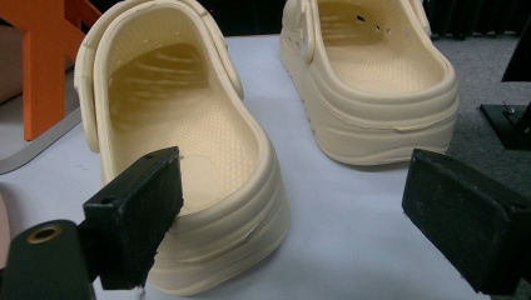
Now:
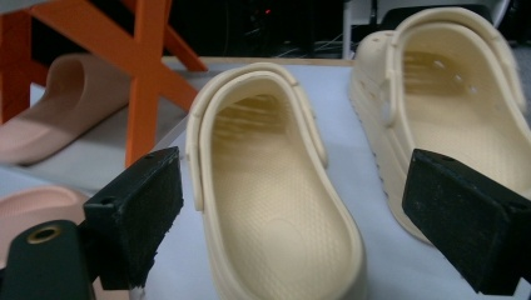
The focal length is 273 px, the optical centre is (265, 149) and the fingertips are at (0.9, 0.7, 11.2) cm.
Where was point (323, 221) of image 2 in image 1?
[238, 147]
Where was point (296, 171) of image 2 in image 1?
[214, 111]
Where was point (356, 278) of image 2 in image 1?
[260, 177]
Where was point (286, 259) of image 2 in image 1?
[196, 188]
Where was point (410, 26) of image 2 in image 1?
out of view
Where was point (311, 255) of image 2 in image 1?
[224, 181]
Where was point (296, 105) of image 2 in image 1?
[205, 35]
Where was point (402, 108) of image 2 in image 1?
[319, 39]
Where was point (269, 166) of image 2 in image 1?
[189, 113]
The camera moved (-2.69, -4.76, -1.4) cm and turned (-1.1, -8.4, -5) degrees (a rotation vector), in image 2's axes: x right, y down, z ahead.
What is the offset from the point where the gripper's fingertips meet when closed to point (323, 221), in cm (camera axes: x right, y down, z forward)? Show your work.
In image 1: (238, 147)
Lens distortion: small
Without the rotation = (238, 147) rotated by (1.1, 8.4, 5) degrees = (279, 141)
Disparity in y = 141 - 221 = -80 px
Pixels from centre = 141 - 149 = -8 px
Depth = (focal length * move down - pixels from centre * move ahead) / disparity = (273 * (-4.76) - (-8) * (-1.4)) / (-80) = (-1299.48 - 11.2) / (-80) = -1310.68 / (-80) = 16.4 cm
Right of the camera = (x - centre x) * depth / focal length = (323 - 265) * 16.4 / 273 = 3.5 cm
Down from the camera = (y - centre y) * depth / focal length = (221 - 149) * 16.4 / 273 = 4.3 cm
Offset = (right, down, depth) - fingertips = (3.5, 4.3, 16.4) - (0.9, 0.7, 11.2) = (2.6, 3.6, 5.2) cm
If I closed now, would that point be between the fingertips? no
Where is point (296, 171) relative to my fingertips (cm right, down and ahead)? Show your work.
In image 1: (214, 111)
Lens distortion: small
Without the rotation = (214, 111) rotated by (1.1, 8.4, 5) degrees = (258, 104)
Disparity in y = 104 - 171 = -67 px
Pixels from centre = 104 - 149 = -45 px
Depth = (focal length * move down - pixels from centre * move ahead) / disparity = (273 * (-4.76) - (-45) * (-1.4)) / (-67) = (-1299.48 - 63) / (-67) = -1362.48 / (-67) = 20.3 cm
Right of the camera = (x - centre x) * depth / focal length = (296 - 265) * 20.3 / 273 = 2.3 cm
Down from the camera = (y - centre y) * depth / focal length = (171 - 149) * 20.3 / 273 = 1.6 cm
Offset = (right, down, depth) - fingertips = (2.3, 1.6, 20.3) - (0.9, 0.7, 11.2) = (1.4, 0.9, 9.1) cm
If I closed now, would that point be between the fingertips? no
